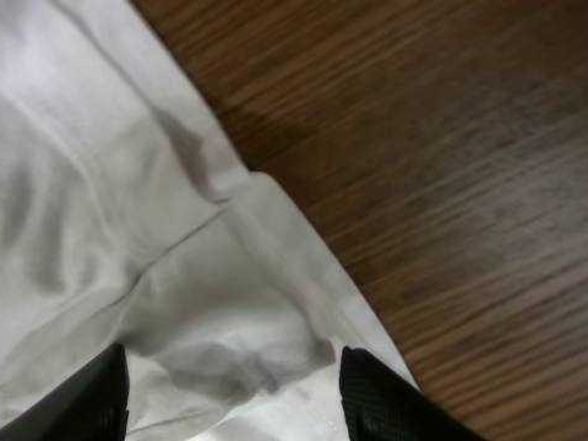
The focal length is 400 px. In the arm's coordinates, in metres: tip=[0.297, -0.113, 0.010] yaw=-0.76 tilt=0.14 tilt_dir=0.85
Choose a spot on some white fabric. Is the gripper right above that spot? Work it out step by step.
White fabric: pixel (71, 226)
Where the gripper would land: (243, 321)
Gap right in the image ≈ -0.047 m
Gap up in the image ≈ 0.028 m
Image right, in the arm's axes = (cos(yaw), sin(yaw)) = (cos(-0.76), sin(-0.76)) = (0.725, -0.689)
Image up, in the arm's axes = (-sin(yaw), cos(yaw)) = (0.689, 0.725)
Move = gap right × image right + gap up × image up = -0.047 × (0.725, -0.689) + 0.028 × (0.689, 0.725) = (-0.015, 0.053) m
Goal = tip + move = (0.297, -0.113) + (-0.015, 0.053) = (0.282, -0.060) m
Distance to move = √((-0.015)² + 0.053²) = 0.055 m
Lined up (within 0.02 m)? 0.055 ≥ 0.02, so no
